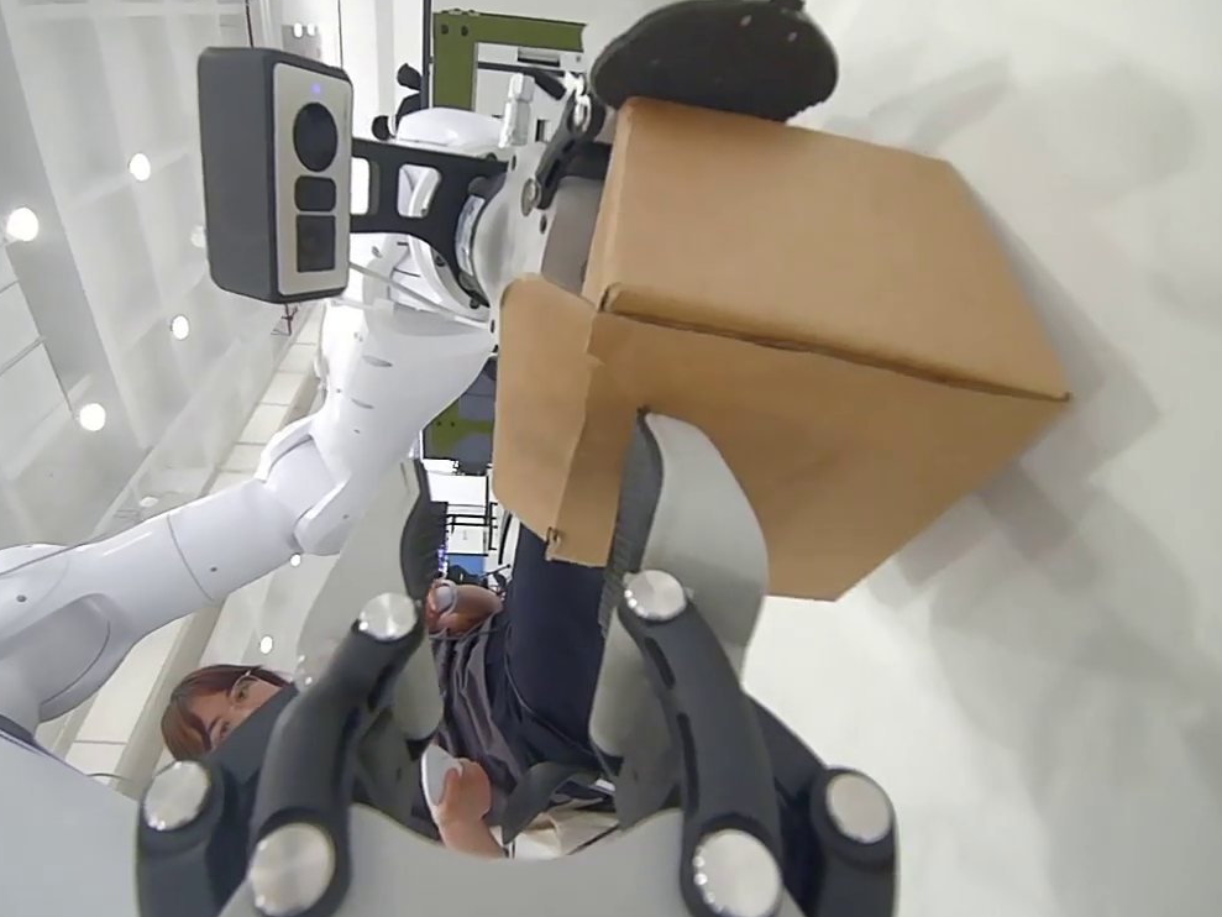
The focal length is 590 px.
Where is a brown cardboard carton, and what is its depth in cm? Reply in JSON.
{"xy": [812, 297], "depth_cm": 9.8}
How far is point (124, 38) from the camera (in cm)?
482.8
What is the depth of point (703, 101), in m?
0.135
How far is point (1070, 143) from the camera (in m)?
0.101
